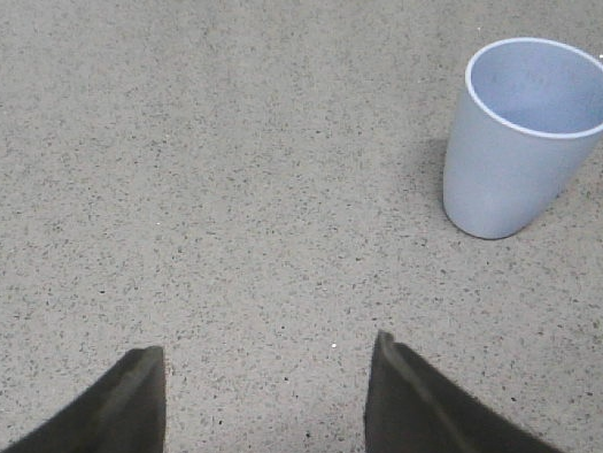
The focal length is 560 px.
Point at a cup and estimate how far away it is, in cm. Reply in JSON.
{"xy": [540, 100], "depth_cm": 33.8}
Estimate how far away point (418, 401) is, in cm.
9.3
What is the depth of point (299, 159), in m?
0.416
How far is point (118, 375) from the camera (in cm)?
10.2
